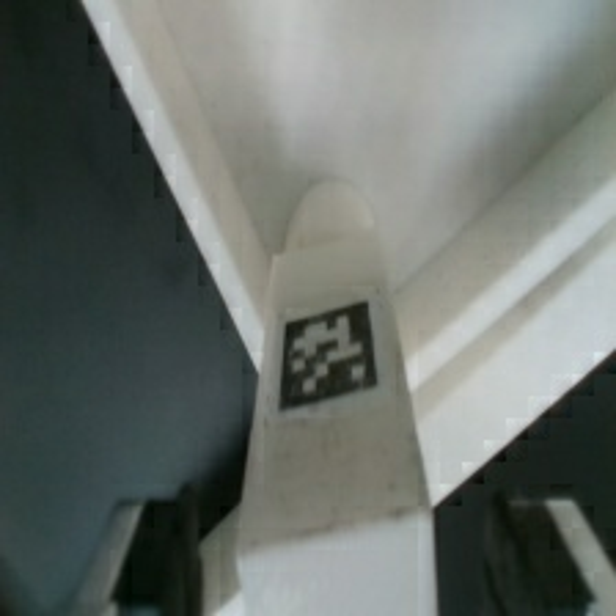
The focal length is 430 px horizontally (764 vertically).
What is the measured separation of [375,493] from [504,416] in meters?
0.085

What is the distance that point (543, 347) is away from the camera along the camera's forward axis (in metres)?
0.132

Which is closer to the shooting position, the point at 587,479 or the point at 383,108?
the point at 383,108

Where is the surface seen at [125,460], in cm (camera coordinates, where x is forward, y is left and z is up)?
(18.3, 7.9, -3.7)

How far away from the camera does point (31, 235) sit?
0.513ft

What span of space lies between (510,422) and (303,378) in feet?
0.268

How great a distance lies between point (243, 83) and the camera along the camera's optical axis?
13.8cm

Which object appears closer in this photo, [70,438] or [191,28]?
[191,28]

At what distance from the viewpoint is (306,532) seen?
7.0 centimetres

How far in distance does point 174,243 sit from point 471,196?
0.104 m

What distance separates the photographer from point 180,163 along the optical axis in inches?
4.71

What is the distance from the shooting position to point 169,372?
0.171 metres

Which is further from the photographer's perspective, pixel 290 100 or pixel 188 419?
pixel 188 419

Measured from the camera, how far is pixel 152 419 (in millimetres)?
177

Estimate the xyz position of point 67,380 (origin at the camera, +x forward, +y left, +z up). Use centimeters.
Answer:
(17.3, 9.7, -1.7)

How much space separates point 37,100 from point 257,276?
0.080 meters

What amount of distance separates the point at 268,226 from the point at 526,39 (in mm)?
88

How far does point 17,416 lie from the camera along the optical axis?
0.178 m

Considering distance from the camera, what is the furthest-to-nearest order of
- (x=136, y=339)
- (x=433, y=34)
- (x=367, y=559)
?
(x=136, y=339) > (x=433, y=34) > (x=367, y=559)

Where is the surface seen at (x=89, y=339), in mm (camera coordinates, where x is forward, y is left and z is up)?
(168, 86, -8)

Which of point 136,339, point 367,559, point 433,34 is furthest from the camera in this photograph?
point 136,339

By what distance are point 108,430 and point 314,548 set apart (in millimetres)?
138

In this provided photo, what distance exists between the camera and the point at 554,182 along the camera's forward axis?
0.133 meters
